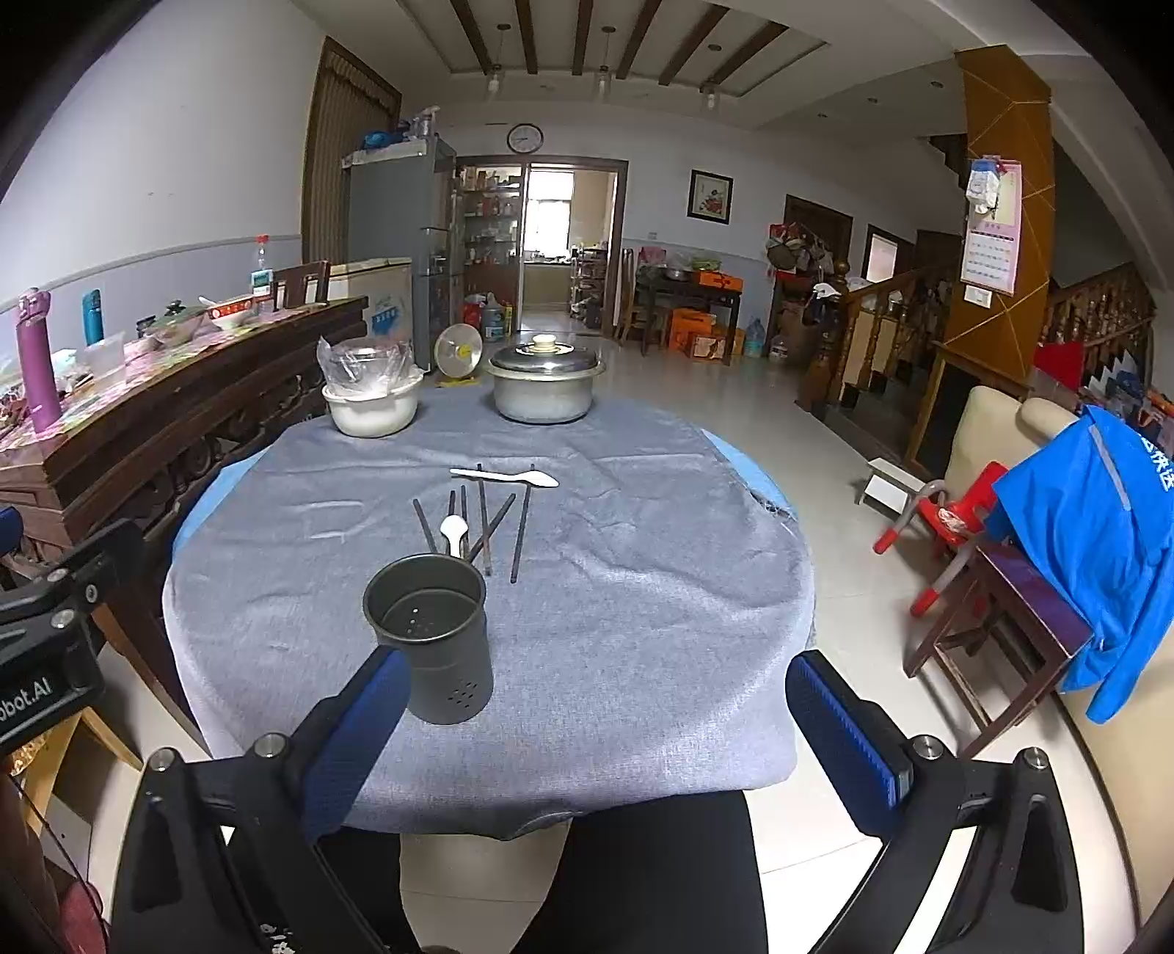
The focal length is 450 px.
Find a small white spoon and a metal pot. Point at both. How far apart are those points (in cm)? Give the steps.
Small white spoon: pixel (536, 478), depth ≈ 60.1 cm
Metal pot: pixel (544, 379), depth ≈ 70.2 cm
Offset across the image ≈ 17.2 cm
Depth offset = 70.2 - 60.1 = 10.1 cm
Total distance = √(offset across the image² + depth offset²) = √(17.2² + 10.1²) = 19.9 cm
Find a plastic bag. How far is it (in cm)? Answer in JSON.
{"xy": [360, 365], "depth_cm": 61.8}
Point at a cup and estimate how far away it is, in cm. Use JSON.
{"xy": [422, 604], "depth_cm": 29.5}
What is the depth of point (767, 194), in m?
3.797
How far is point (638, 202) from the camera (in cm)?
389.1
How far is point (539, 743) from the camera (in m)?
0.290
